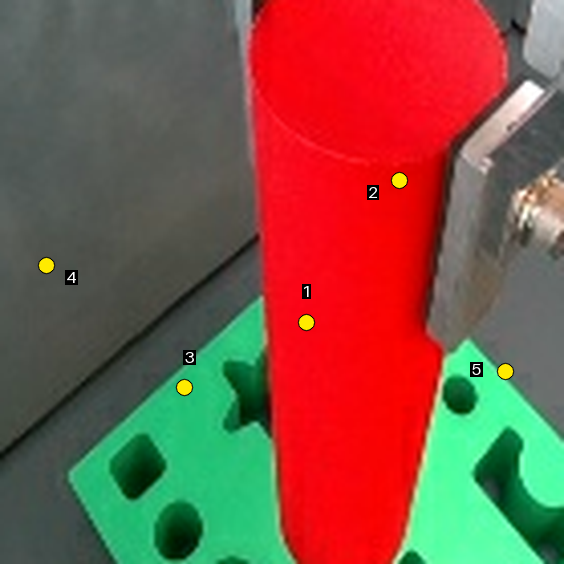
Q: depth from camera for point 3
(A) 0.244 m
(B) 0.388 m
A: (B)
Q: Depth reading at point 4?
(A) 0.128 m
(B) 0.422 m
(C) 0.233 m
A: (B)
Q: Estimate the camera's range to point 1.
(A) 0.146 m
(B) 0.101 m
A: (A)
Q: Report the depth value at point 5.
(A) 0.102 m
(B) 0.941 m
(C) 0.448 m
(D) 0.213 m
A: (C)
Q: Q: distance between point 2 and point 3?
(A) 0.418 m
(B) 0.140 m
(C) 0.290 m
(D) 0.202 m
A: (C)
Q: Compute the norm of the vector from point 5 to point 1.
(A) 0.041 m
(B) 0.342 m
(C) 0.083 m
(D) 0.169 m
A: (B)
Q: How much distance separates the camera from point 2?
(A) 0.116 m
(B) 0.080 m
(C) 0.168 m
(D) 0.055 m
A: (A)
